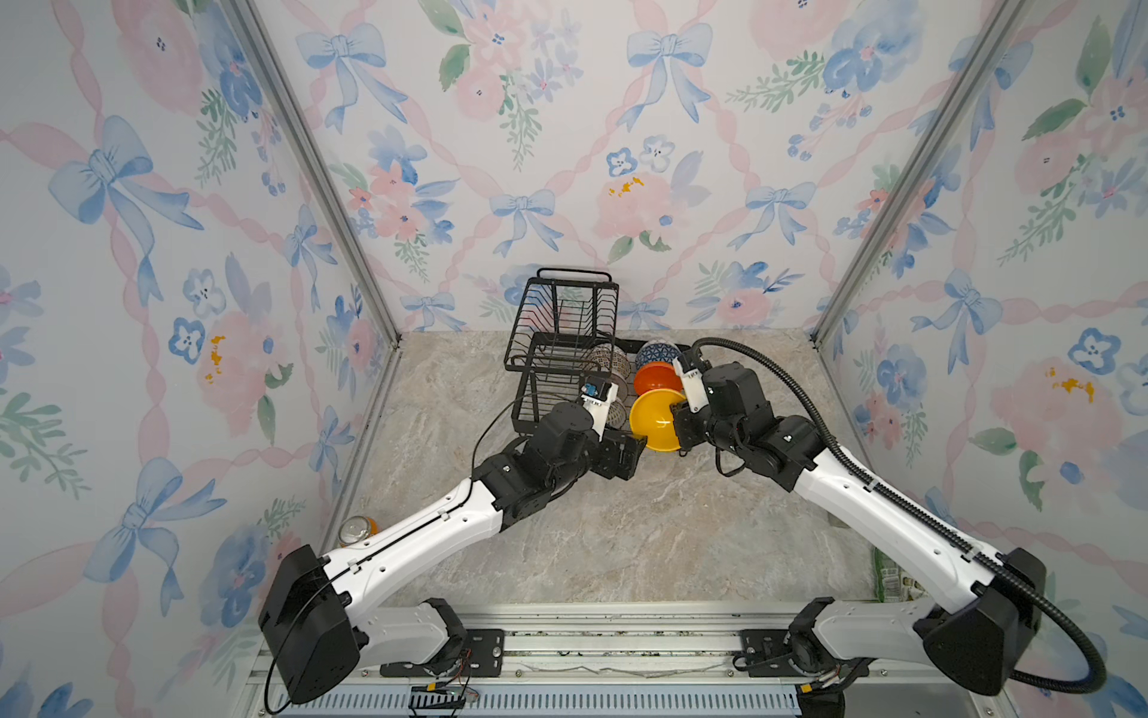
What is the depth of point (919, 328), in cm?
91.5
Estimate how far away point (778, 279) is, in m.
1.135
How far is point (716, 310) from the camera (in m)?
1.216
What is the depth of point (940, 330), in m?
0.860
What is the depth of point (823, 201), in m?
0.973
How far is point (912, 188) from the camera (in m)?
0.910
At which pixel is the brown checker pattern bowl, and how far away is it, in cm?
(615, 360), 111.3 cm
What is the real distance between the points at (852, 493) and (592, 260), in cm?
78.5
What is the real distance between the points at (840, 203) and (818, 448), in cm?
72.0
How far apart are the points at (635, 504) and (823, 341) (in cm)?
75.2
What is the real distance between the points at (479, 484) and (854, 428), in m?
0.982
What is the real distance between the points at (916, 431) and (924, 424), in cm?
2.5
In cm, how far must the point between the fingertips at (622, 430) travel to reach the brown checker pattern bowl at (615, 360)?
38.3
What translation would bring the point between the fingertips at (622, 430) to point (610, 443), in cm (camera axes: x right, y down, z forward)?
-2.6, 0.7, -10.7
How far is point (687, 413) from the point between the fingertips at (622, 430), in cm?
12.2
